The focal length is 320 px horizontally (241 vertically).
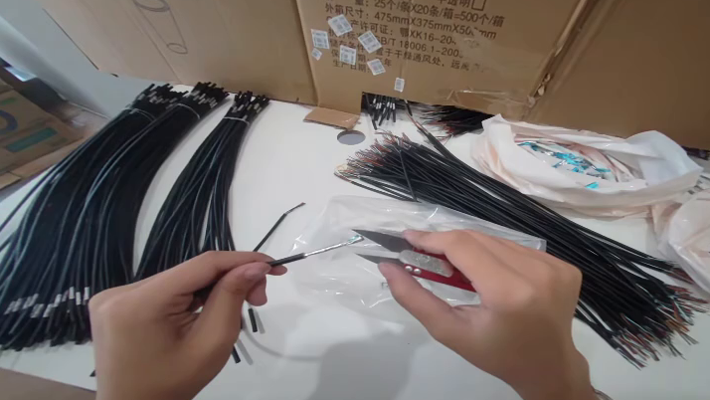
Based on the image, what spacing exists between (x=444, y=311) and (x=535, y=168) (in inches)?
14.19

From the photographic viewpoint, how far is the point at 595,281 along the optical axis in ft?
1.126

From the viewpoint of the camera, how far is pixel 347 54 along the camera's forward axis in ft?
1.681

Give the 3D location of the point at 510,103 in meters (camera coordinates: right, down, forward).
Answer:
(0.249, -0.204, 0.477)

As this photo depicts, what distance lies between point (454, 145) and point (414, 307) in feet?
1.561

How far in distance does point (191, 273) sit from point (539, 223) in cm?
41.8

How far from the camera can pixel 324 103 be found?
0.626 meters

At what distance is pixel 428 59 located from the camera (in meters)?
0.464

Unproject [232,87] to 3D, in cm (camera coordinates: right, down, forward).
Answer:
(-22.9, -28.8, 67.1)

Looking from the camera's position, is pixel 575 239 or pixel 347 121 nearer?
pixel 575 239

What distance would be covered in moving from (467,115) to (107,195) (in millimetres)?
584

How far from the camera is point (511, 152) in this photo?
0.445 meters

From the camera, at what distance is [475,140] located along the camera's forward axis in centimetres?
55.6

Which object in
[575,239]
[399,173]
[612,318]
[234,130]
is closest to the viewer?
[612,318]

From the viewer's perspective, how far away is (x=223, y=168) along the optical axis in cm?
52.8

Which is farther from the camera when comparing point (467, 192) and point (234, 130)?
point (234, 130)

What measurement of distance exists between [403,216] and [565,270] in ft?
0.615

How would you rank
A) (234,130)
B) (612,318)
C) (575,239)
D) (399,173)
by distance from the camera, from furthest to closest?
(234,130)
(399,173)
(575,239)
(612,318)

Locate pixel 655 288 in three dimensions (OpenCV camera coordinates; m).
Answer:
(0.366, 0.143, 0.327)

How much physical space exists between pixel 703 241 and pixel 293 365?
56.7 centimetres

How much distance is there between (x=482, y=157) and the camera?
0.505 meters

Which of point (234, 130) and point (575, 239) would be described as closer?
point (575, 239)

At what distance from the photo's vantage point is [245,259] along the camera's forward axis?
18.1 centimetres
